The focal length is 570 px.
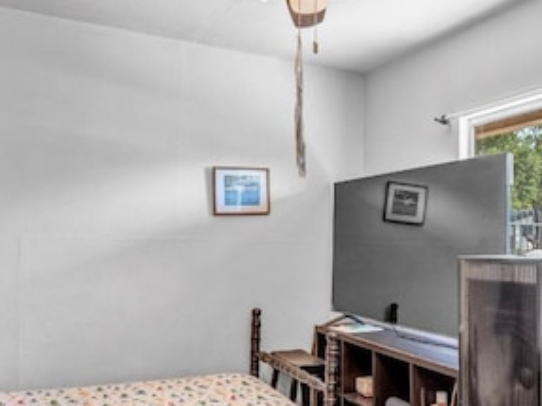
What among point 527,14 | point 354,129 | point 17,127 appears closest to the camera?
point 527,14

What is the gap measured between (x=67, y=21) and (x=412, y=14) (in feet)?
6.36

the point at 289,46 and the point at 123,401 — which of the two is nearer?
the point at 123,401

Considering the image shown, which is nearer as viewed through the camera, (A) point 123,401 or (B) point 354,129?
(A) point 123,401

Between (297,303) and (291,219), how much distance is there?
0.57m

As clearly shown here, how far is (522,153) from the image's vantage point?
9.58ft

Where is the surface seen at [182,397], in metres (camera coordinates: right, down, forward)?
(-0.44, 0.98, 2.92)

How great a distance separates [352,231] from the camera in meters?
3.74

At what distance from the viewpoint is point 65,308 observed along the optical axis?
335cm

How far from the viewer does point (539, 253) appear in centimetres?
237

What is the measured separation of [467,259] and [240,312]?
6.11ft

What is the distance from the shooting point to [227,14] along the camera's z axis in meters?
3.22

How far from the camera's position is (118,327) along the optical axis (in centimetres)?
345

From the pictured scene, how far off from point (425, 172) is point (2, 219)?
90.3 inches

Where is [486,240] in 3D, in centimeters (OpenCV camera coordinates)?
(100, 18, 257)

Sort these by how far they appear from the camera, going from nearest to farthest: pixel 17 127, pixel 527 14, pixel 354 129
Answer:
pixel 527 14 < pixel 17 127 < pixel 354 129

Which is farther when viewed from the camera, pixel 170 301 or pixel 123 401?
pixel 170 301

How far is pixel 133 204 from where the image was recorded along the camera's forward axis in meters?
3.54

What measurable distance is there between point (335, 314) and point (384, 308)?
2.34 ft

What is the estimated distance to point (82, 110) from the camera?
346 cm

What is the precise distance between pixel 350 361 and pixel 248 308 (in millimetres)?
785

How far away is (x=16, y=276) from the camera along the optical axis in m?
3.27

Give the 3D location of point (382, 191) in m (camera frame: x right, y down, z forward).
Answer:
(0.68, -0.06, 3.42)
